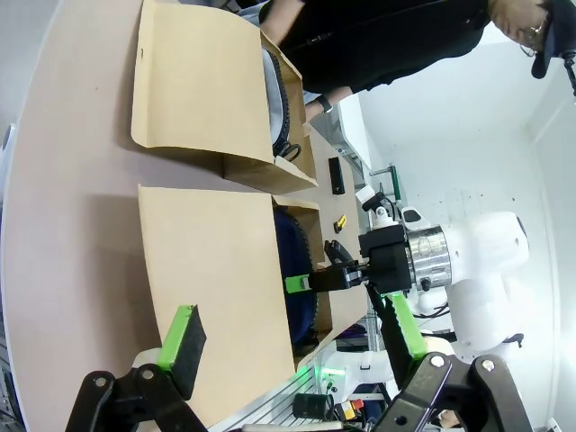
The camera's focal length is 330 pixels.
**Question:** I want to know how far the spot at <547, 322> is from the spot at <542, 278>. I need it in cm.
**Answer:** 52.6 cm.

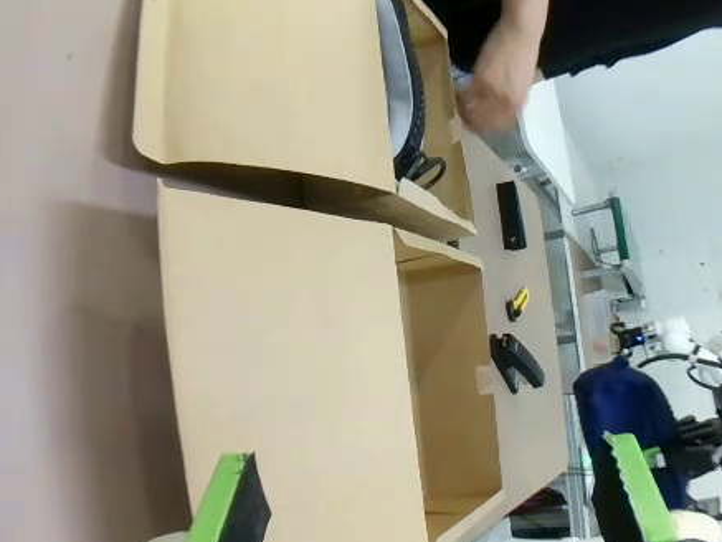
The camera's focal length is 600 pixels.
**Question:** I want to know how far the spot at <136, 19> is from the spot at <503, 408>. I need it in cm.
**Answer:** 69.2 cm.

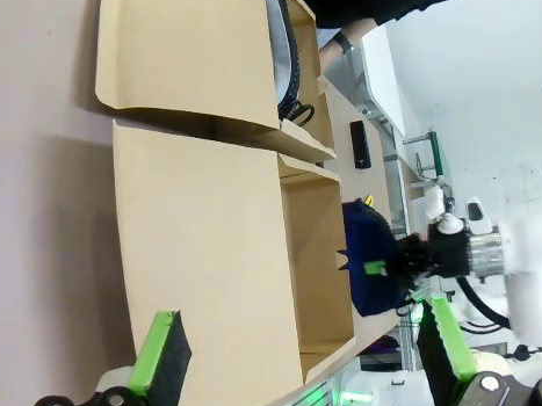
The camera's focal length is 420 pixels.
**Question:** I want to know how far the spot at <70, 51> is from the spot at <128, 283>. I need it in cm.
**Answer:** 20.2 cm.

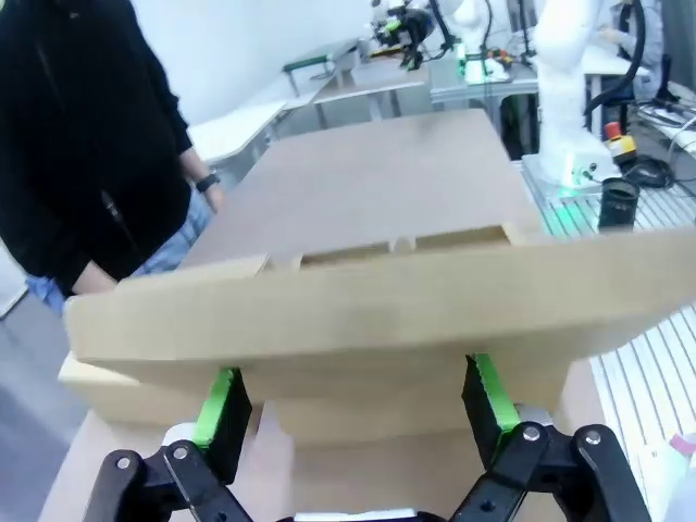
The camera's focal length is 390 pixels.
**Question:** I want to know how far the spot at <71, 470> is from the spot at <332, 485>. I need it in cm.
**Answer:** 32.6 cm.

